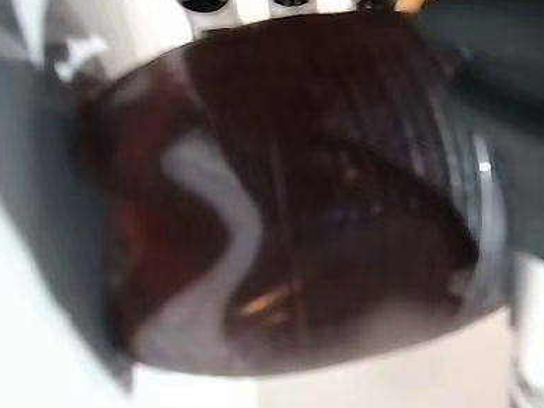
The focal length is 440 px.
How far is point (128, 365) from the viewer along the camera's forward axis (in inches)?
4.47

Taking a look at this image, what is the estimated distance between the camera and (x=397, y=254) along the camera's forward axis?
0.083 metres

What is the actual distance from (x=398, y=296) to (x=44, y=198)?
0.224 ft

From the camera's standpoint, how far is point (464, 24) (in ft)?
0.176

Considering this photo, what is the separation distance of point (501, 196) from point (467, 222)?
0.41 inches

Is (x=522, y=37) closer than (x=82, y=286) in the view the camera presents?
Yes

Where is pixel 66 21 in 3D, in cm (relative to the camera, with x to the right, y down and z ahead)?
(-4.3, -3.9, 10.8)

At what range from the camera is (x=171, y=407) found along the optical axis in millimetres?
139

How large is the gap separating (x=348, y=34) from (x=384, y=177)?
30mm

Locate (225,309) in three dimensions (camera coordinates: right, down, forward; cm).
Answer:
(-0.9, 2.1, 8.9)

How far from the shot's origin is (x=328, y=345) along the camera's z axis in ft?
0.295

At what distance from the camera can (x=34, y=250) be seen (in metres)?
0.083

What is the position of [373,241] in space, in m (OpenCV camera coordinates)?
(0.019, 0.007, 0.082)

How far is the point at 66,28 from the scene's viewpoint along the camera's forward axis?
0.352 feet

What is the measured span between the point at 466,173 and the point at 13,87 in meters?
0.080

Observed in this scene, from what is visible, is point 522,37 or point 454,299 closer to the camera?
point 522,37

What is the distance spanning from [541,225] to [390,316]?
0.038 meters

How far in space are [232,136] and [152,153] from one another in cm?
1.5

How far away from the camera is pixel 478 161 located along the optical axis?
8.1 centimetres

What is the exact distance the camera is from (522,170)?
0.057 metres

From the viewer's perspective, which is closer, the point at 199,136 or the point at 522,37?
the point at 522,37
